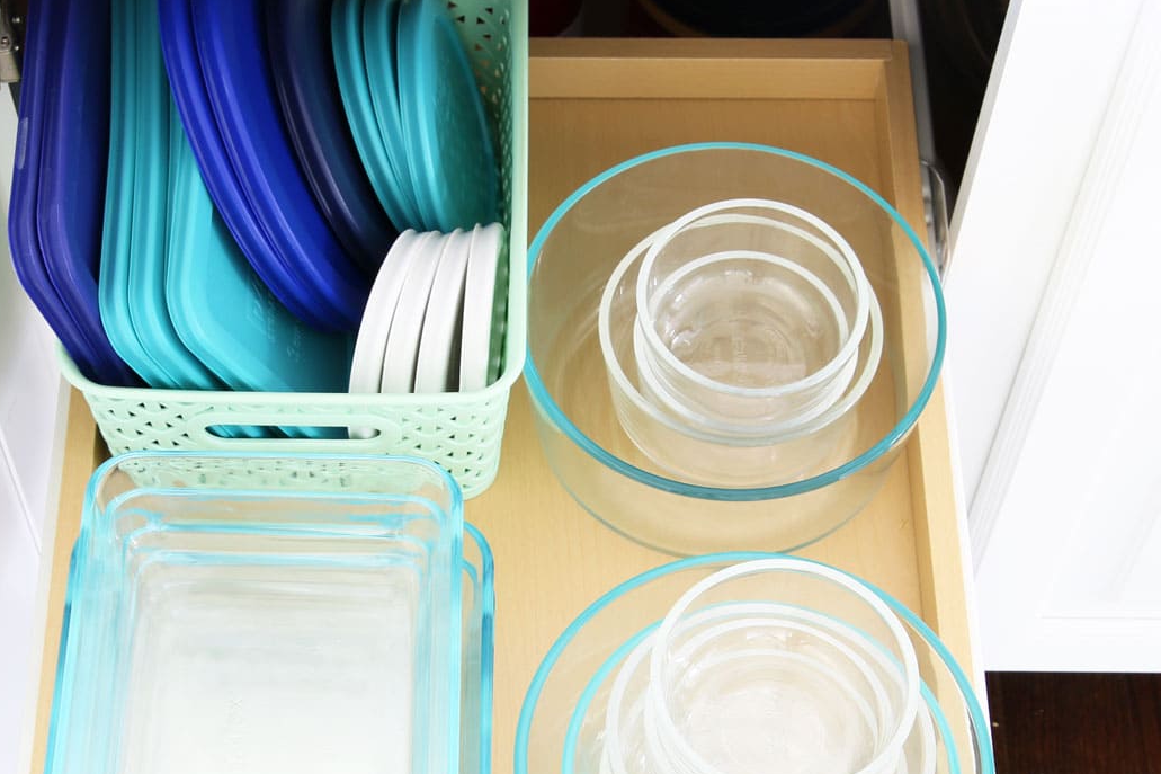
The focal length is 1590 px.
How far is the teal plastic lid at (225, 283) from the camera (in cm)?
76.3
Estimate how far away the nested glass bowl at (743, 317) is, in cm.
85.9
